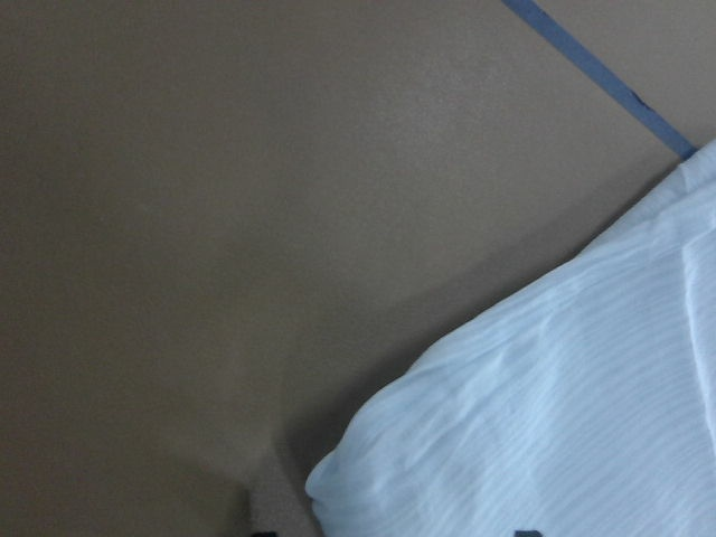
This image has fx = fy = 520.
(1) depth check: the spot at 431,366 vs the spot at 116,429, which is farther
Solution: the spot at 431,366
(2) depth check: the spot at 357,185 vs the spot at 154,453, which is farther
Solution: the spot at 357,185
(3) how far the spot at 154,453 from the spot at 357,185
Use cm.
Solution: ~10.1 cm
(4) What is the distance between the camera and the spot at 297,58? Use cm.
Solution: ~16.4 cm
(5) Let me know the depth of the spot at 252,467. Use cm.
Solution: ~15.6 cm
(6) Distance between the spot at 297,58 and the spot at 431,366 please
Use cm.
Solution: ~11.0 cm
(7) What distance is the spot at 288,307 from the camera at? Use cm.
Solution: ~16.2 cm
